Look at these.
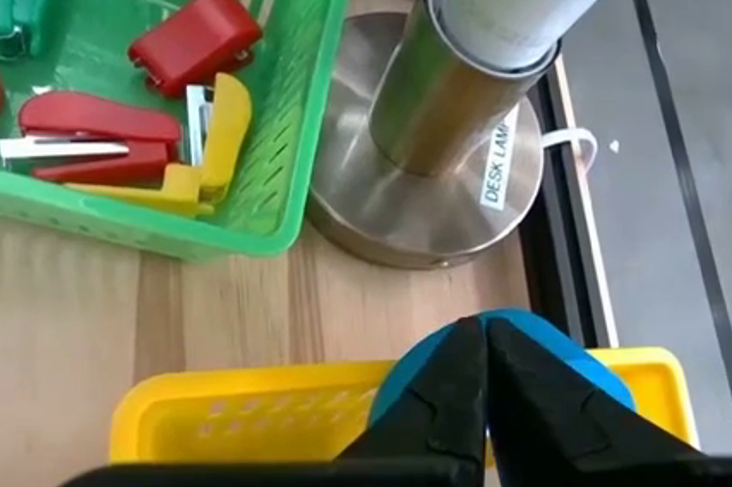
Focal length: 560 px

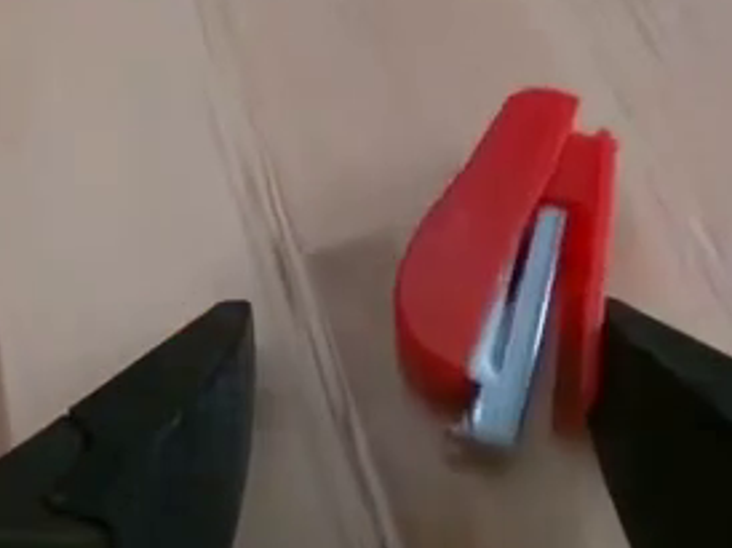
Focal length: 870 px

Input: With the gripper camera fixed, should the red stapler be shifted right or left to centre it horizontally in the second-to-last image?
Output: right
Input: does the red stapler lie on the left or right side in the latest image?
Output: right
